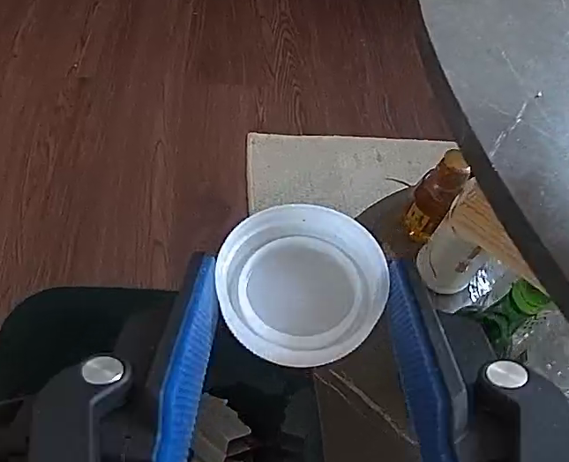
- How far is the spot at pixel column 514, row 87 from where the picture was taken?
- The depth at the spot at pixel column 514, row 87 is 0.181 m.
- If I'm looking through this camera, how far away is the white plastic lid at column 303, row 295?
- The camera is separated from the white plastic lid at column 303, row 295 by 0.131 m.
- For this image, determine the depth of the spot at pixel column 465, row 227.
- Along the camera's viewing axis, the spot at pixel column 465, row 227 is 0.347 m out.
- Estimate depth: the spot at pixel column 356, row 150.
- From the lens, the spot at pixel column 356, row 150 is about 0.838 m away.
